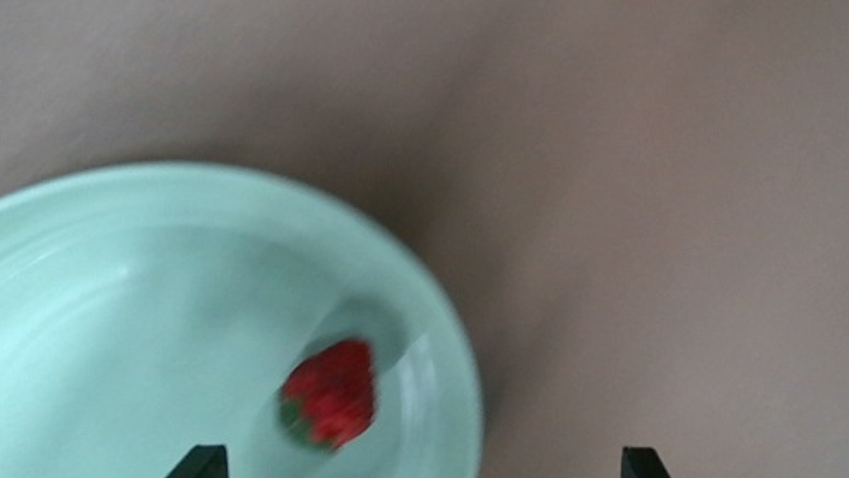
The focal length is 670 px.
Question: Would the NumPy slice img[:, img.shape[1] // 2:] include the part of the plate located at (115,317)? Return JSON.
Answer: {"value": "no"}

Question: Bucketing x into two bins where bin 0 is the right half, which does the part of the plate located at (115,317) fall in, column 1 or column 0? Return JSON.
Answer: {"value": "column 1"}

